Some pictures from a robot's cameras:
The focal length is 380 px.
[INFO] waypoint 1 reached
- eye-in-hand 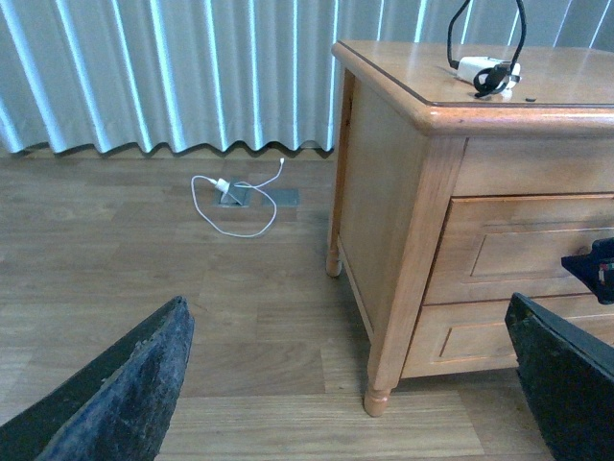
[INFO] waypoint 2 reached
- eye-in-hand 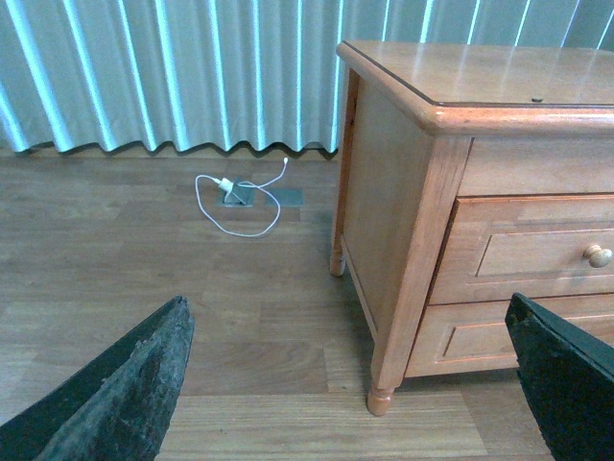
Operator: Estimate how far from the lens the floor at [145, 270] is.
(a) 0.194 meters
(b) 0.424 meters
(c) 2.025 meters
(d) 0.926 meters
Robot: d
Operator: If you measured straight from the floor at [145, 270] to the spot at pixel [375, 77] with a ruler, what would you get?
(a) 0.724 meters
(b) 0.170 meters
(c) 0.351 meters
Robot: a
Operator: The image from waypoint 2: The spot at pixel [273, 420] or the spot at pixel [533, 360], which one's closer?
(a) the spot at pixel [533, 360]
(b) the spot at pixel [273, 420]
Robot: a
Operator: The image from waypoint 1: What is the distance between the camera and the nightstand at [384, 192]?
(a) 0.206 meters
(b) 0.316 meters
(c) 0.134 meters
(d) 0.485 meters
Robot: d
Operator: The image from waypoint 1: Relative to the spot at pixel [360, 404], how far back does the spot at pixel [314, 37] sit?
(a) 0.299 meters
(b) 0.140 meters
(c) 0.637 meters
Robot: c
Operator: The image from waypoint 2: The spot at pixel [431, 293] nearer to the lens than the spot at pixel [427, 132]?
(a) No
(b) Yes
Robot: a
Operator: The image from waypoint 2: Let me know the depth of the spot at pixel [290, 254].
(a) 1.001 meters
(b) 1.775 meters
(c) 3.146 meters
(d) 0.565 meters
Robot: a
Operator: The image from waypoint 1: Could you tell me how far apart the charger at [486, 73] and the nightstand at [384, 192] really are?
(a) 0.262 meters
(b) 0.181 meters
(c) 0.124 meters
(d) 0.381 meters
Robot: b
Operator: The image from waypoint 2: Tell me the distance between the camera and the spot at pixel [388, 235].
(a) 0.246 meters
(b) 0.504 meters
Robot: b
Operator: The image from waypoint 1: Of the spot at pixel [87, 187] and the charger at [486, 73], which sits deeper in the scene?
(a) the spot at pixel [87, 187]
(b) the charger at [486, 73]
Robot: a
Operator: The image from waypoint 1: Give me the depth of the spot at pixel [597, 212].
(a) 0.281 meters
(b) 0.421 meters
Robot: b
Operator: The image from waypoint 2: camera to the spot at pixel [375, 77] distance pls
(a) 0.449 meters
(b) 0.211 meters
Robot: a
